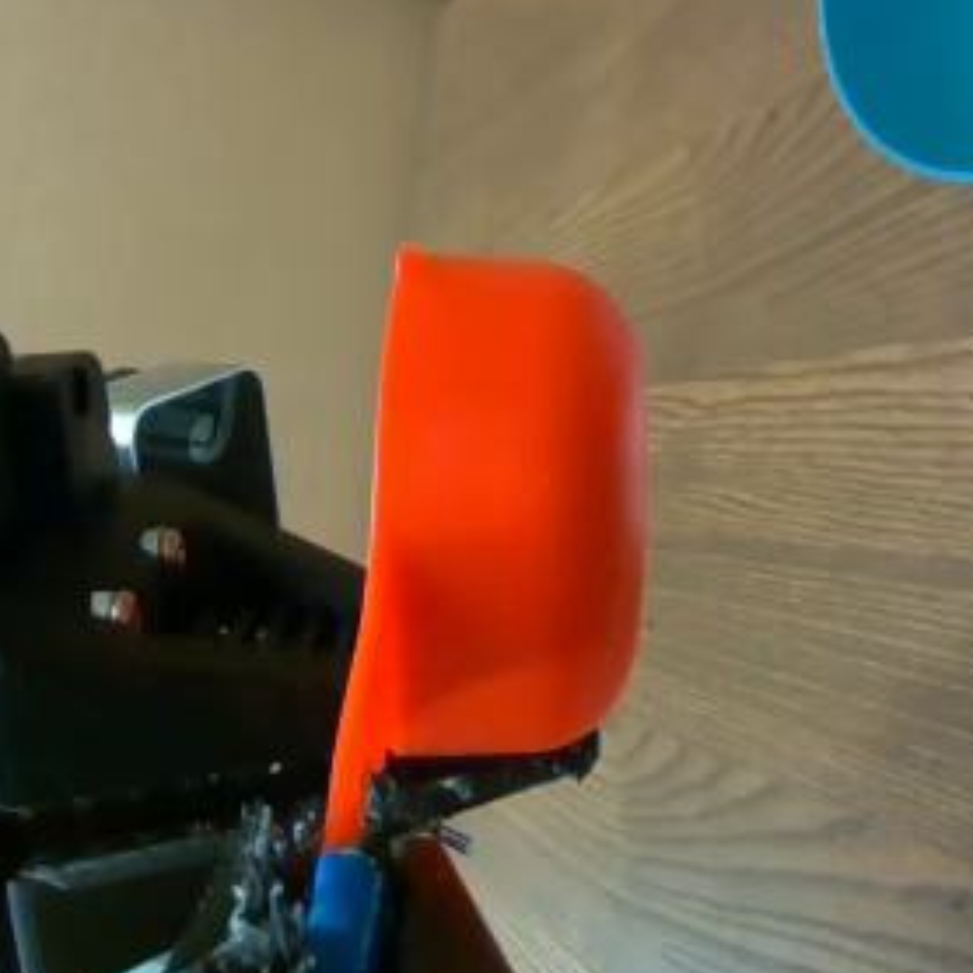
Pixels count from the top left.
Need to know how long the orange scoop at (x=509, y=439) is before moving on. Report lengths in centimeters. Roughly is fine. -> 5 centimeters
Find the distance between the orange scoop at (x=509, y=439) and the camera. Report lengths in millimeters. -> 98 millimeters
